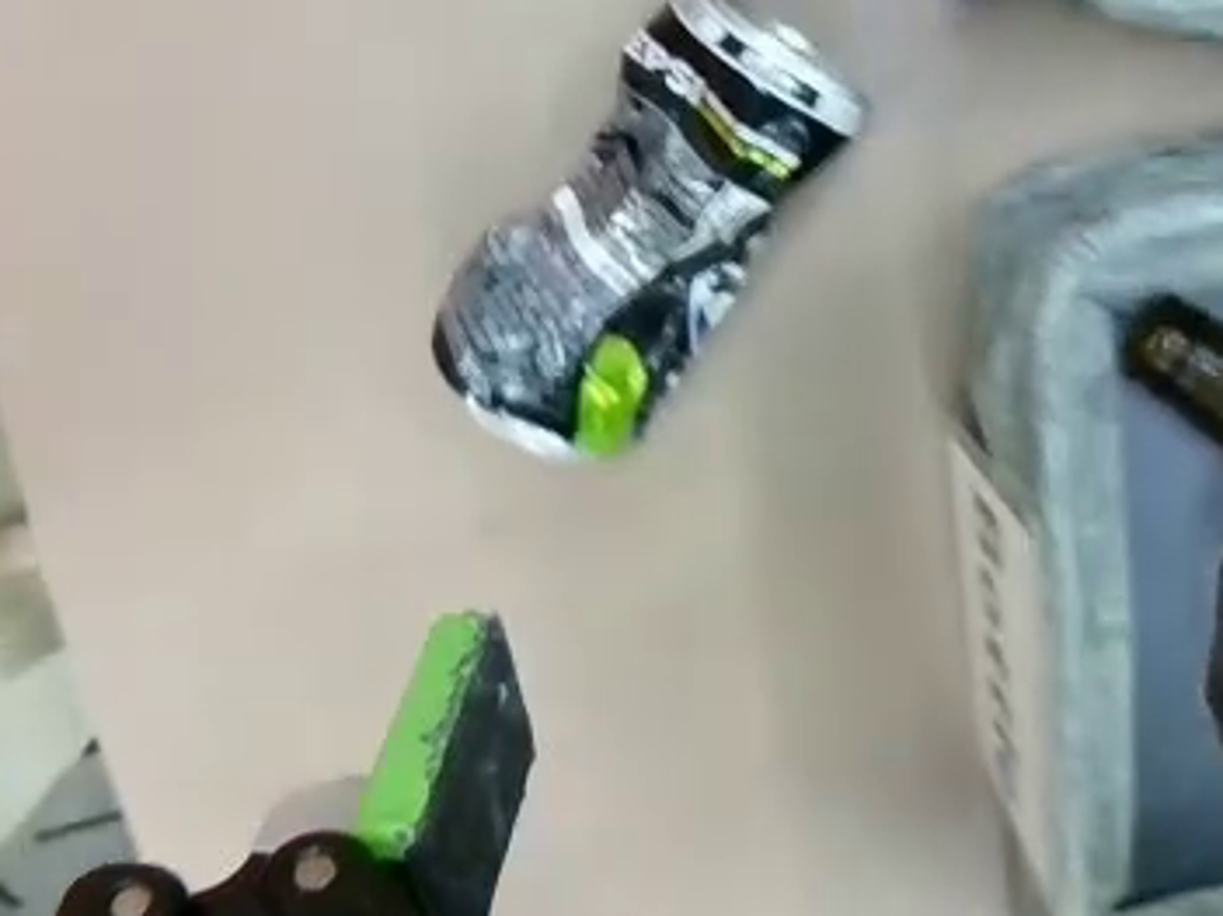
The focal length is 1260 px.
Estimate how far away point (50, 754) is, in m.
1.501
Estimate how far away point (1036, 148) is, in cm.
33.0
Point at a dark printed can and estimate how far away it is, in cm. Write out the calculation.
Pixel: (580, 308)
Edge pixels: (571, 177), (736, 295)
Size in pixels = √((736 − 571)² + (295 − 177)²) = 203 px
Physical size ≈ 5.3 cm
Distance from the camera = focal length × physical size ÷ size in pixels = 1260 × 5.3 ÷ 203 = 32.9 cm
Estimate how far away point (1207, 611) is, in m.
0.345
